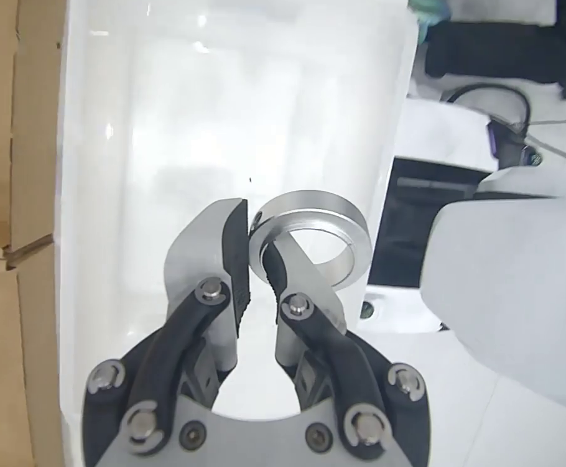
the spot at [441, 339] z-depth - 54.7 inches.
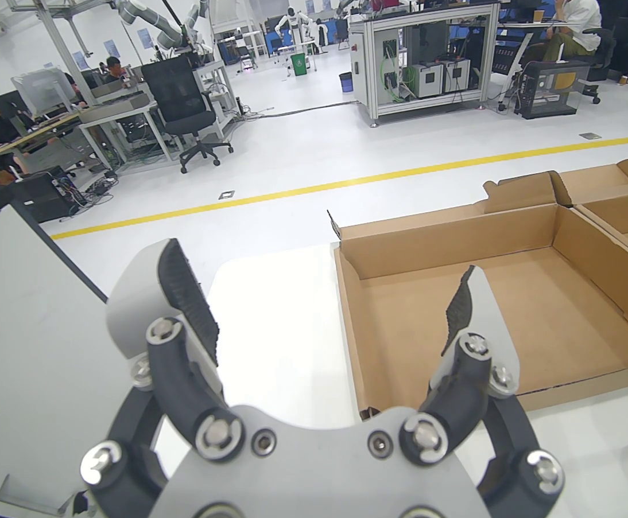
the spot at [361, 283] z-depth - 15.8 inches.
